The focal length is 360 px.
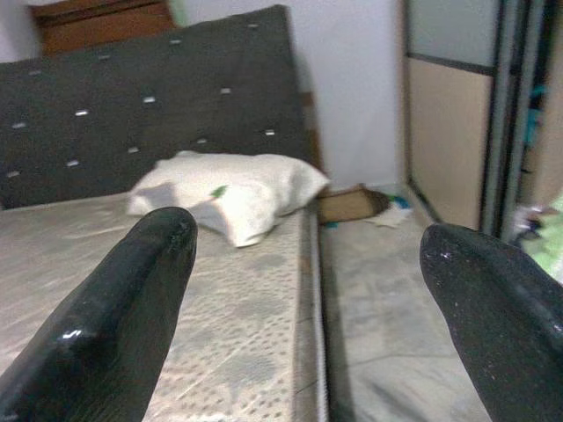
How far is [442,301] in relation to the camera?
9.3cm

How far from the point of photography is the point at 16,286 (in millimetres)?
945

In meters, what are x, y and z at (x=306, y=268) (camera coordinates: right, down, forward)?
(0.048, 0.132, 0.809)

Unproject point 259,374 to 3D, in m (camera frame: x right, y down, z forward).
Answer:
(-0.040, 0.257, 0.556)

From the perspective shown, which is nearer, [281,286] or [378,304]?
[281,286]

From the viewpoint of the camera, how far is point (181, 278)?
0.307 feet

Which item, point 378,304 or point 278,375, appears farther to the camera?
point 378,304

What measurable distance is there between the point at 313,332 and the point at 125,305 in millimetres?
620

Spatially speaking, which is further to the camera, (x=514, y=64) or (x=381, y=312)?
(x=381, y=312)

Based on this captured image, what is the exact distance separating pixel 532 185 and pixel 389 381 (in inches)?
26.21

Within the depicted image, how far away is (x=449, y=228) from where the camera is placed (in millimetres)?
91

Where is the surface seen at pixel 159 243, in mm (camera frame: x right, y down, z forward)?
(-28, 8, 79)

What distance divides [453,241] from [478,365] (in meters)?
0.028

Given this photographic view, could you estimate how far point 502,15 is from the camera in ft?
2.651

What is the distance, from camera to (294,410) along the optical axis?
49.6cm

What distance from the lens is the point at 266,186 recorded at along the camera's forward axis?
0.965 m

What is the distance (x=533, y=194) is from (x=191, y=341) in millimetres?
968

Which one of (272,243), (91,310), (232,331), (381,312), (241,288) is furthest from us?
(381,312)

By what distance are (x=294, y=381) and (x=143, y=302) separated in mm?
527

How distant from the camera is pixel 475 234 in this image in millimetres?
85

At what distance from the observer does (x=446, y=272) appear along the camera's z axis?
89 millimetres

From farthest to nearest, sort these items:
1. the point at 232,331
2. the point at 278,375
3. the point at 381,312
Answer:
1. the point at 381,312
2. the point at 232,331
3. the point at 278,375

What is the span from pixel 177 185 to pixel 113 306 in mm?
1056
